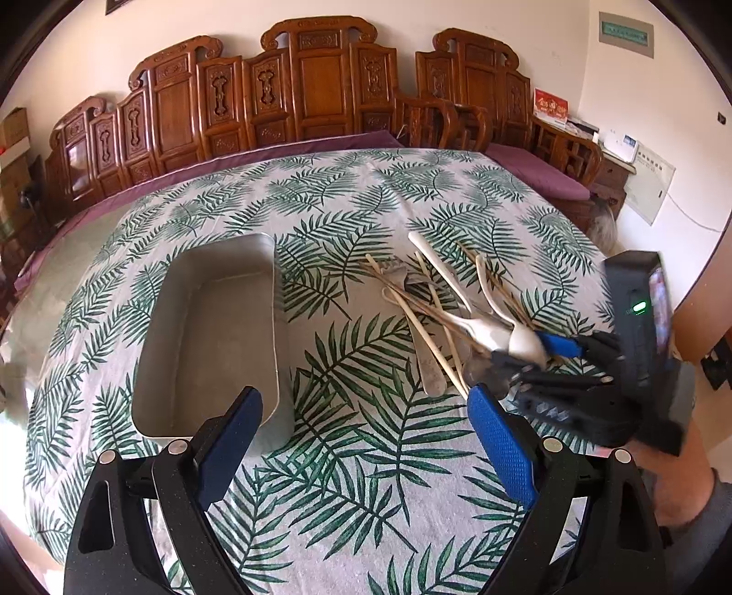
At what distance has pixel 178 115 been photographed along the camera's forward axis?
0.840 meters

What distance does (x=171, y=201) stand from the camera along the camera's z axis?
475 millimetres

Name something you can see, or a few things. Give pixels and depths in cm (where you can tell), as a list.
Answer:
- palm-leaf tablecloth [343,201]: 42.3 cm
- pale cream wall [512,27]
- green-framed plate [626,29]
- white panel [649,187]
- wooden side cabinet [615,176]
- red box [550,107]: 105.3 cm

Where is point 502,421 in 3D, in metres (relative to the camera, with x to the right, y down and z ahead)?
(0.049, 0.040, 0.088)

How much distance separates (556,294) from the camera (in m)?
0.298

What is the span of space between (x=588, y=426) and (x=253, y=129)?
1.388 meters

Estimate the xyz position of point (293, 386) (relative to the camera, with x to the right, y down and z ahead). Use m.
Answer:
(-0.059, 0.062, 0.221)

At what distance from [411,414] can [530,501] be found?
15.3cm

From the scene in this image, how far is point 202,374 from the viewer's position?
0.729 feet

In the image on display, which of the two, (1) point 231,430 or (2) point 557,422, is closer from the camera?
(1) point 231,430

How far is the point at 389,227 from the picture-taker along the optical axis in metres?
0.374

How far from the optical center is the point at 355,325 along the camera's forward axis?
0.865 ft

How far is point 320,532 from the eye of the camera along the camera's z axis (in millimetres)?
145

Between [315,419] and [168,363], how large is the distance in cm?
14.7

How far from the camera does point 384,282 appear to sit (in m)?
0.301

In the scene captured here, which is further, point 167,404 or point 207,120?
point 207,120

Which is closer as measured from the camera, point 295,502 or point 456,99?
point 295,502

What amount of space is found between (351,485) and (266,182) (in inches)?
20.61
